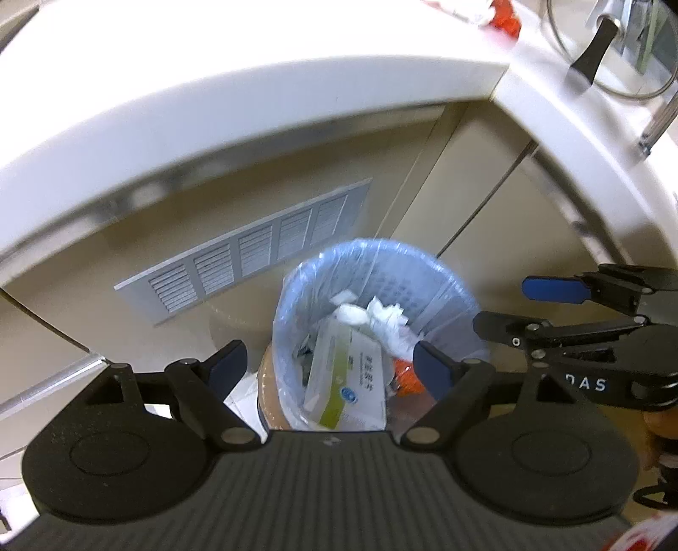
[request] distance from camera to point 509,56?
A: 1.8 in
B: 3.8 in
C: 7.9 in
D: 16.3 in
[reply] C
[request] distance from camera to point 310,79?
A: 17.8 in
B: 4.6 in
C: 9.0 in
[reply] B
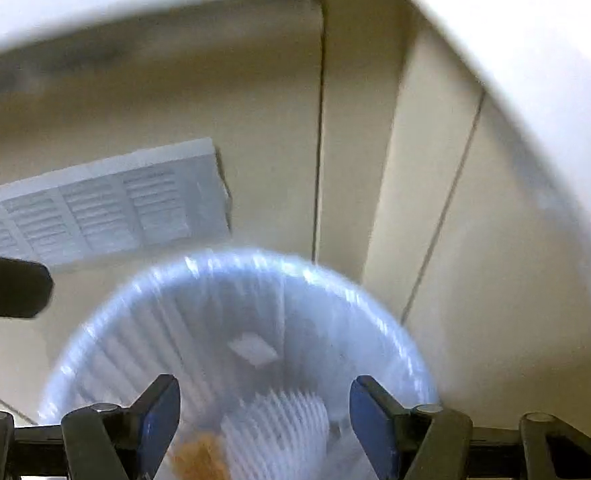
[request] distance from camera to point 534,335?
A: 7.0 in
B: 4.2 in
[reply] A
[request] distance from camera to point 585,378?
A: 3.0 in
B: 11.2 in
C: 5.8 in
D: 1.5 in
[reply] C
